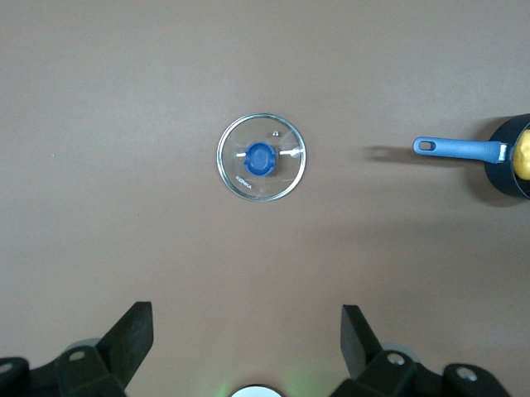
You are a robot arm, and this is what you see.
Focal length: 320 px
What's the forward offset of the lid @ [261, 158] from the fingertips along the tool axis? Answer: 42.4 centimetres
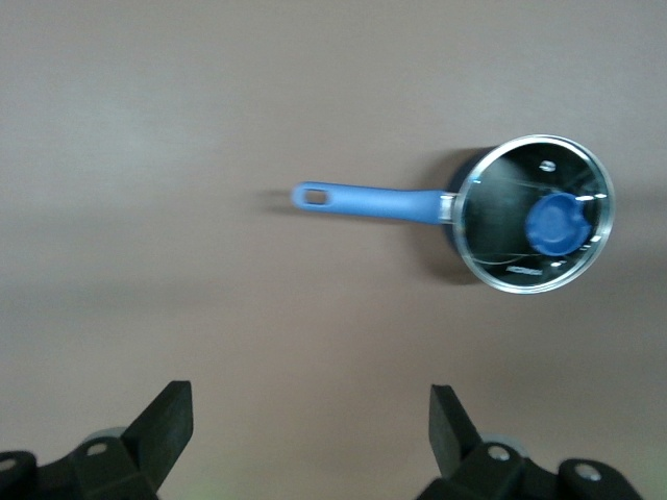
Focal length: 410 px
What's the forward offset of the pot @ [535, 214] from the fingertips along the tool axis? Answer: 23.2 centimetres
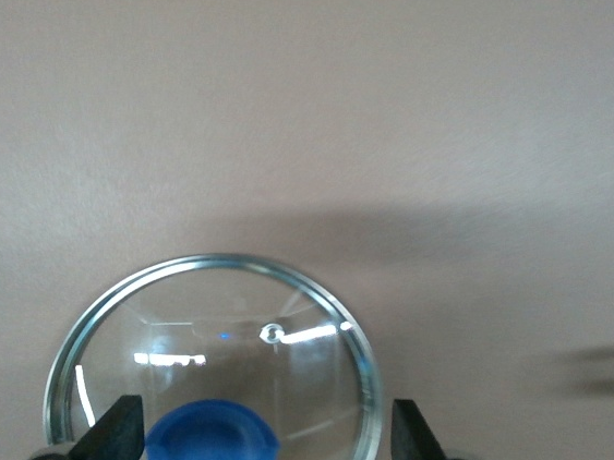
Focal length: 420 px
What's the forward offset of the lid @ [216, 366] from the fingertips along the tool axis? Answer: 5.8 centimetres
